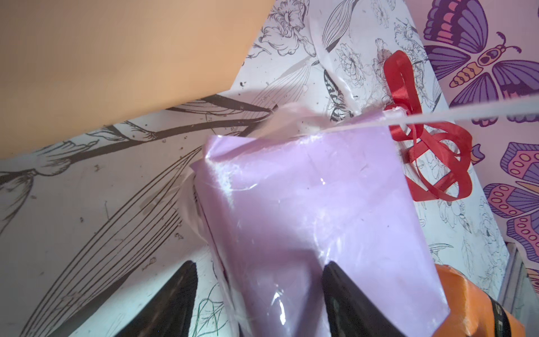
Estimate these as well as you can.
Prompt: Lateral offset direction of the red ribbon seen at (392, 73) relative to the TCP: left or right?
Response: right

Prompt: How far should the end effector advance along its axis to be level with the red ribbon seen at (392, 73)?
Response: 272 mm

Prompt: To get the red ribbon seen at (392, 73) straight ahead of the gripper, up or down in its camera view?
Response: up

